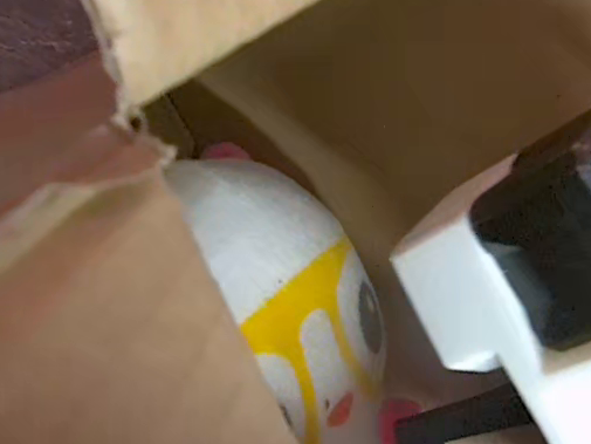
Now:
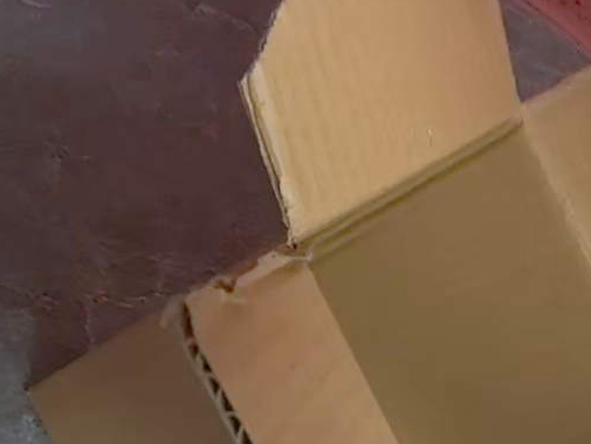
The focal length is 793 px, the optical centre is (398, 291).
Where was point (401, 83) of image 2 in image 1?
out of view
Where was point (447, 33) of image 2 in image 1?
out of view
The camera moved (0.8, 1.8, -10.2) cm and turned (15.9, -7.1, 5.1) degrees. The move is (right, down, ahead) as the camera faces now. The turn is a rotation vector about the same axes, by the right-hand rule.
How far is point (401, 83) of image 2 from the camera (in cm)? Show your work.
Same point in image 1: out of view, so can't triangulate
Depth by eye: about 22.4 cm
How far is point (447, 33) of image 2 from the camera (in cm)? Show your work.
Same point in image 1: out of view, so can't triangulate
Depth by eye: about 24.4 cm
